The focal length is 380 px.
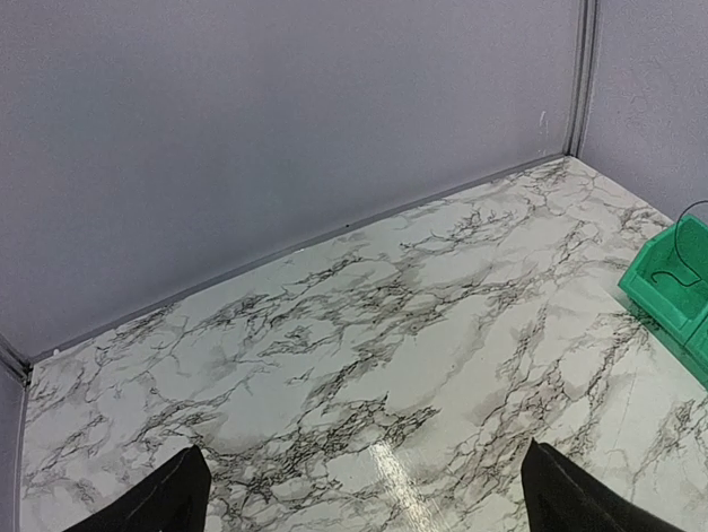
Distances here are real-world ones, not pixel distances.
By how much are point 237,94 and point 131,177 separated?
0.18 metres

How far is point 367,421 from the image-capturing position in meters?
0.36

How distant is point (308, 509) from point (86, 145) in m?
0.48

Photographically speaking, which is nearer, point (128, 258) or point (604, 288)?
point (604, 288)

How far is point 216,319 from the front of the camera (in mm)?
495

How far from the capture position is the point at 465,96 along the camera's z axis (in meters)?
0.57

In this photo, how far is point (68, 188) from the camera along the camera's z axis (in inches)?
15.65

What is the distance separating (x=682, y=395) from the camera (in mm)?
301

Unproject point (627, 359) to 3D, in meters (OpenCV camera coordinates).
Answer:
(0.316, 0.107, 0.353)

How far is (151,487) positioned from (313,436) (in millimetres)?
314

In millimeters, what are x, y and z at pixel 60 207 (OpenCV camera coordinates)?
(-395, -81, 405)

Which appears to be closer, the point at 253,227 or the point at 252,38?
the point at 252,38

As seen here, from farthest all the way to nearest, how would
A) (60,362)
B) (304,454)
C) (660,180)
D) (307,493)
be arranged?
(660,180), (60,362), (304,454), (307,493)

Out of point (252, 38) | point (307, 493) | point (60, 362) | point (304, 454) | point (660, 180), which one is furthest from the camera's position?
point (660, 180)

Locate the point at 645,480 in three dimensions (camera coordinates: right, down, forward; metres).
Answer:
(0.281, 0.206, 0.252)

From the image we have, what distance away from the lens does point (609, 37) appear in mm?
529

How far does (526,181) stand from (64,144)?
732mm

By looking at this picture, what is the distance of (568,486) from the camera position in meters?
0.07

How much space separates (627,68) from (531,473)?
773 millimetres

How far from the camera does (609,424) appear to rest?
306 millimetres

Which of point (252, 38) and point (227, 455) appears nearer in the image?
point (227, 455)

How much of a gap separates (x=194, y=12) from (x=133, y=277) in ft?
1.25

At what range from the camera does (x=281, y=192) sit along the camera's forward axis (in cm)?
54.4
